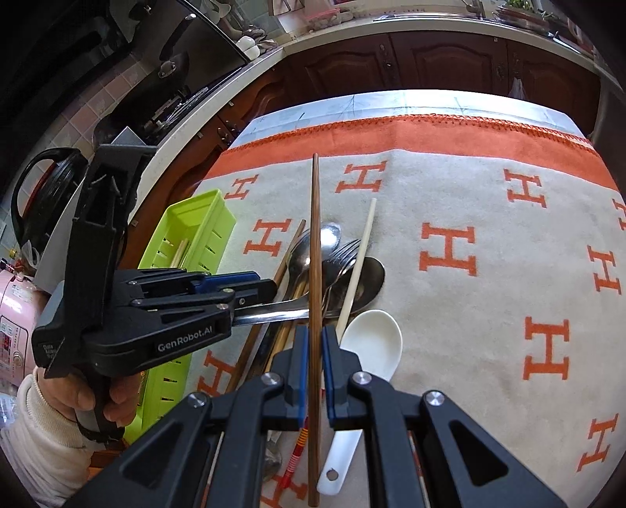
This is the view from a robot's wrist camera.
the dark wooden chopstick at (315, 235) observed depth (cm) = 14.1
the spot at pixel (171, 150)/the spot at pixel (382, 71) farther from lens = spot at pixel (382, 71)
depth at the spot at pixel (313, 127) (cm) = 31.4
